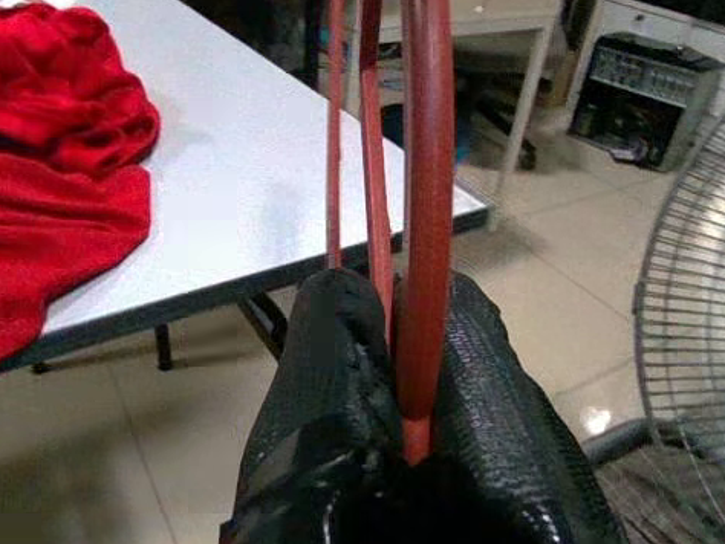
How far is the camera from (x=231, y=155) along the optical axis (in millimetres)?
451

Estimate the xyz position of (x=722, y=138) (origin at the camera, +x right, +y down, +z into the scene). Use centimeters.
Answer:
(24.3, -9.1, 42.3)

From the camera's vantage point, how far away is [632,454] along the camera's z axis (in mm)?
654

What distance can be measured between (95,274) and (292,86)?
31.4 cm

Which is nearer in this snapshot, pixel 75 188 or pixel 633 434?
pixel 75 188

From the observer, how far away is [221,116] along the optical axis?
1.649 ft

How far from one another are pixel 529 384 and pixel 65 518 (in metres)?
1.060

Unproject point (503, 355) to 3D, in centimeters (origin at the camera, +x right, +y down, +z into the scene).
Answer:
(1.5, 0.9, 6.8)

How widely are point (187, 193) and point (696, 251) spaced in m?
0.342

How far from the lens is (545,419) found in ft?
0.204

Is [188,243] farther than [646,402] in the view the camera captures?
No

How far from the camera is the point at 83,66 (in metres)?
0.410

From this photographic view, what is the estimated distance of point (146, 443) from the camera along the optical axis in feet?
3.472

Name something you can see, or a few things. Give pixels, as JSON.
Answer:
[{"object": "red bars", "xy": [419, 109]}]

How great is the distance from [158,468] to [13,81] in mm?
802

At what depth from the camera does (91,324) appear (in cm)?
29.3

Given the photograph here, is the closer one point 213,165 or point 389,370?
point 389,370

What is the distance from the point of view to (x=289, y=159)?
0.453m
